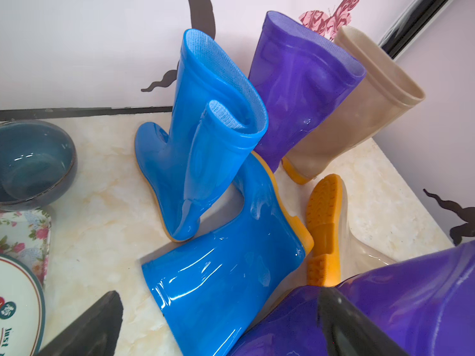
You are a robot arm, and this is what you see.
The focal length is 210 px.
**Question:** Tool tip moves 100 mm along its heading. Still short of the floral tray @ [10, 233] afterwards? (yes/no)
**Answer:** Yes

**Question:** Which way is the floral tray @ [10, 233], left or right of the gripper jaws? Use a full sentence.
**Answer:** Compared with the jaws, the floral tray @ [10, 233] is off to the left.

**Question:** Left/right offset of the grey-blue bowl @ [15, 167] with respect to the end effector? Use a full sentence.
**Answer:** The lateral shift required before the jaws line up with the grey-blue bowl @ [15, 167] is 326 mm to the left.

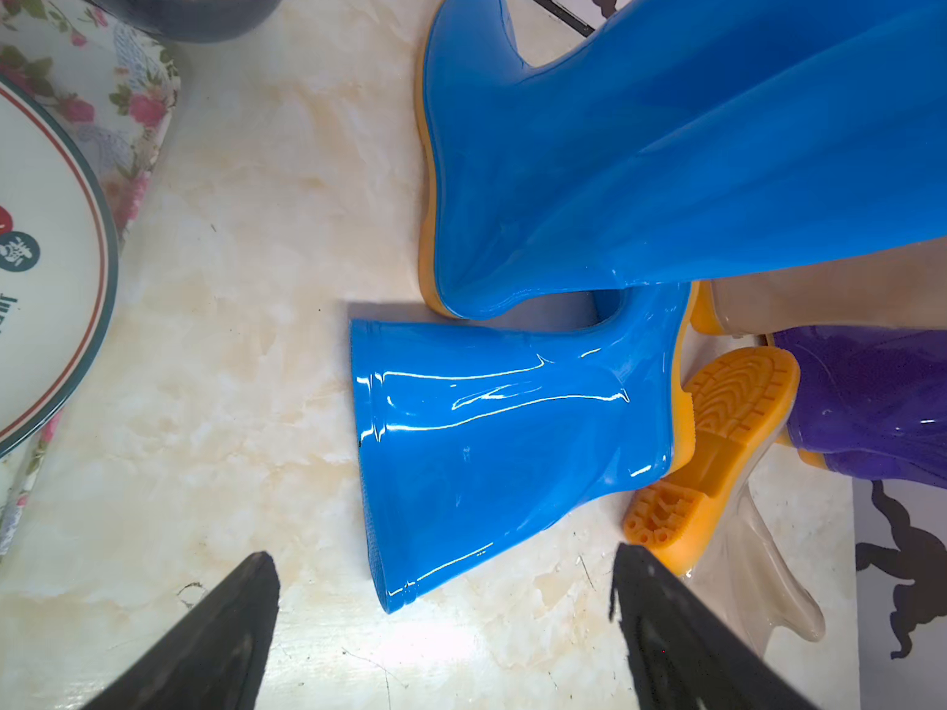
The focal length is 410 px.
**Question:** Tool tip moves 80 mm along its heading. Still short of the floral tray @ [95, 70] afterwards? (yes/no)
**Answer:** Yes

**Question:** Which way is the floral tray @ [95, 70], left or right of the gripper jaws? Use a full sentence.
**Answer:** Compared with the jaws, the floral tray @ [95, 70] is off to the left.

